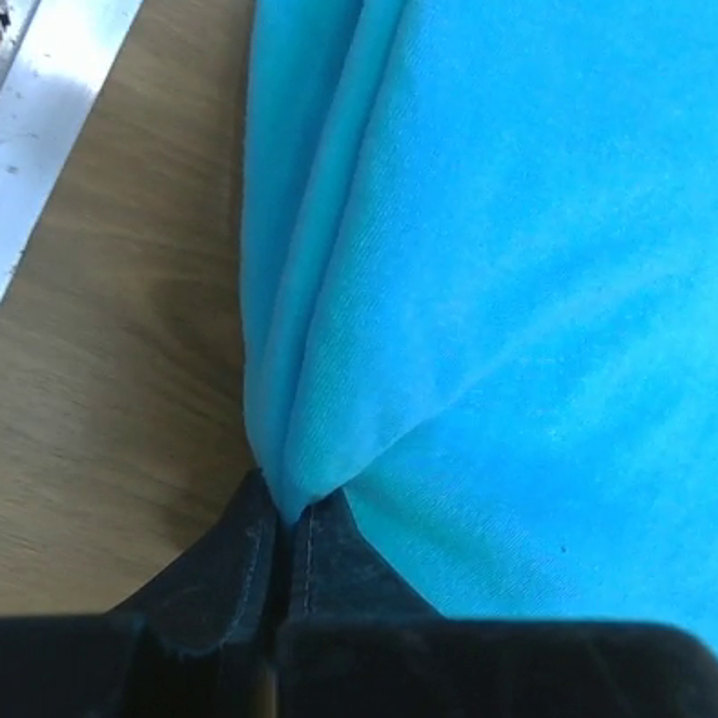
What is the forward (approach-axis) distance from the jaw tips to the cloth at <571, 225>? 3.1 cm along the approach axis.
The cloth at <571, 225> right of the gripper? Yep.
